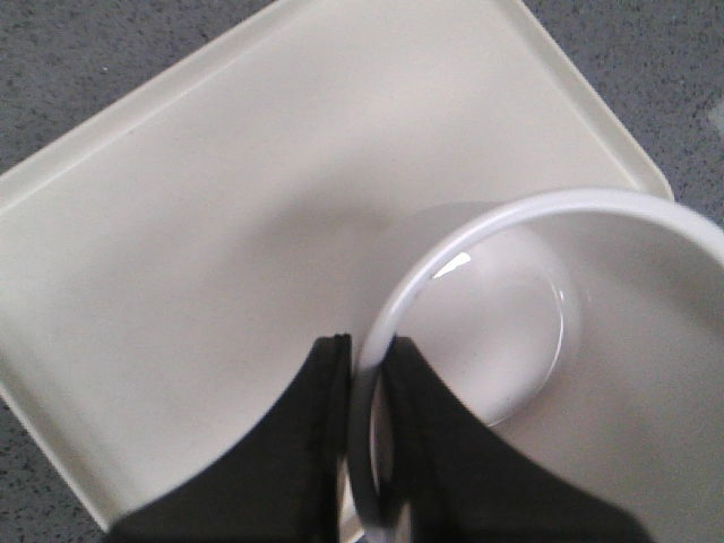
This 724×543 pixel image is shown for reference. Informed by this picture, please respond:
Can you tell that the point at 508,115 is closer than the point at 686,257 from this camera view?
No

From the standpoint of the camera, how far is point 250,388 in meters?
0.256

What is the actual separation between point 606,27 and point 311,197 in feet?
0.644

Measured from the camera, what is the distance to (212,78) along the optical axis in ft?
0.896

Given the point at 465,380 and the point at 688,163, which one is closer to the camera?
the point at 465,380

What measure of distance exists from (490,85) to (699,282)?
19.0cm

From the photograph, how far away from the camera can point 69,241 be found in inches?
9.94

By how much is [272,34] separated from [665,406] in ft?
0.771

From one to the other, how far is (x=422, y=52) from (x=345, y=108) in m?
0.053

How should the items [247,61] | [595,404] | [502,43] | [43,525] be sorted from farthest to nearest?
1. [502,43]
2. [247,61]
3. [43,525]
4. [595,404]

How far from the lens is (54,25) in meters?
0.267

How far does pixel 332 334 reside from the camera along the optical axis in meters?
0.266

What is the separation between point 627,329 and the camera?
0.166 meters

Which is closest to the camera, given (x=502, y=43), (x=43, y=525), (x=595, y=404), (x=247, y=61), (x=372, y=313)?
(x=372, y=313)

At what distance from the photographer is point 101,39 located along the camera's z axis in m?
0.270

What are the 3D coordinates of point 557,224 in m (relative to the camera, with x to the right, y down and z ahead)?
(0.056, -0.006, 0.161)

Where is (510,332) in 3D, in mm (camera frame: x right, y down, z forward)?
(50, 29, 188)

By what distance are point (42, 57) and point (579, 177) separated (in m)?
0.274

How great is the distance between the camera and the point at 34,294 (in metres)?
0.247

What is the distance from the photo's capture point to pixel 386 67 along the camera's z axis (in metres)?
0.289

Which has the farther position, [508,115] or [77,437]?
[508,115]

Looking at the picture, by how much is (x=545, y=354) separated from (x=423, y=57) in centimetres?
17.5

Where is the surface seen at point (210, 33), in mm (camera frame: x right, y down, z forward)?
(-76, -106, 279)
